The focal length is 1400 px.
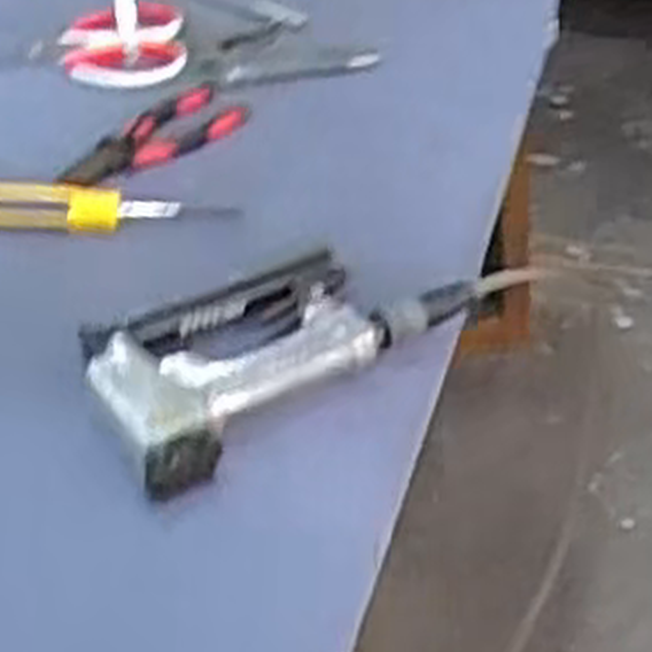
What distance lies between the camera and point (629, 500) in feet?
5.83

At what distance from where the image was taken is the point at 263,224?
1003 millimetres

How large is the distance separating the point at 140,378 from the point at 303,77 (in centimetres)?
36.6

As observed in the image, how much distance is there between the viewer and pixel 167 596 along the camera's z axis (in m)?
0.81

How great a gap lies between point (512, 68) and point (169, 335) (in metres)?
0.40

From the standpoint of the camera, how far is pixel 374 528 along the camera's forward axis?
851 millimetres

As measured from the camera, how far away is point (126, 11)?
1133 mm

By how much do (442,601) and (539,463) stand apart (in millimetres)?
254

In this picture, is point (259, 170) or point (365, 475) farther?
point (259, 170)

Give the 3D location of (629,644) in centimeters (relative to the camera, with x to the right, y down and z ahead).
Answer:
(34.8, 36.7, 165.4)

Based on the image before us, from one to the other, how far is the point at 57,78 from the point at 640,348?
1072 millimetres

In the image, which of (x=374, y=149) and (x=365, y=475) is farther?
(x=374, y=149)

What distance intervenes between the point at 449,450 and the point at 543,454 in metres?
0.12

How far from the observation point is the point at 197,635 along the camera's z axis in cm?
79.1

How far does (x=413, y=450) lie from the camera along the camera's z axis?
88.0 centimetres

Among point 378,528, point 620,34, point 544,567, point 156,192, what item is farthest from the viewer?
point 620,34

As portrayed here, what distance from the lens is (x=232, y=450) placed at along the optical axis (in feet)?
2.76

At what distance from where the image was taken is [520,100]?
43.62 inches

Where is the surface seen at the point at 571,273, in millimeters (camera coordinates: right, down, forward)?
(343, -74, 2003)

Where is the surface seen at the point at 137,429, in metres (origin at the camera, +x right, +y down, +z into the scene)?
(-0.106, 0.058, 0.781)

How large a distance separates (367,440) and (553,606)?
2.887ft

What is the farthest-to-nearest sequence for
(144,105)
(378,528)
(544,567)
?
(544,567) → (144,105) → (378,528)
